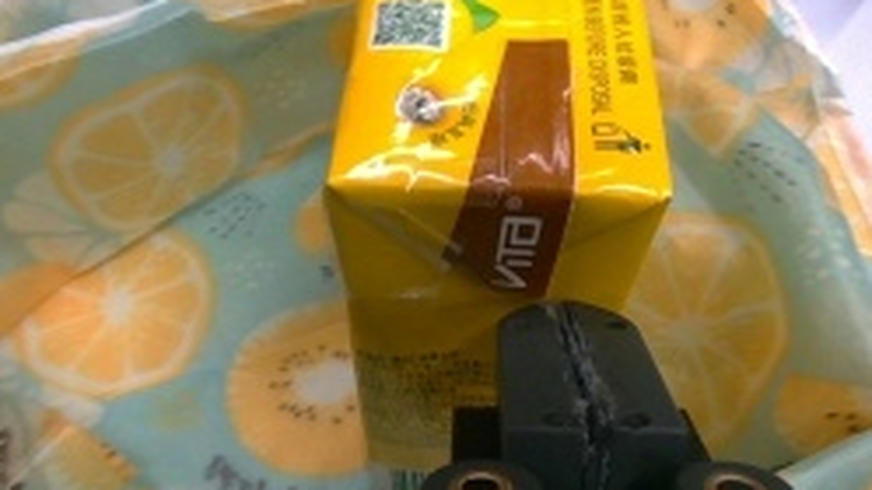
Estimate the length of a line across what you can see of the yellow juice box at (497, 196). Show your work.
Actual span ≈ 4.3 cm
Endpoints: (327, 196), (667, 196)
Span in the image = 667 - 327 = 340 px
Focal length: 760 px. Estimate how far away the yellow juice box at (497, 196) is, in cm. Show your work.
Distance = focal length · actual span / span in the image = 760 · 4.3 / 340 = 9.6 cm
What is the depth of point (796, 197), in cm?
13.6
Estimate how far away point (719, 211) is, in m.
0.147
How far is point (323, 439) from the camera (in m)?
0.178
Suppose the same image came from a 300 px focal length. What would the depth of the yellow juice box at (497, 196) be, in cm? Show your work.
Distance = focal length · actual span / span in the image = 300 · 4.3 / 340 = 3.8 cm
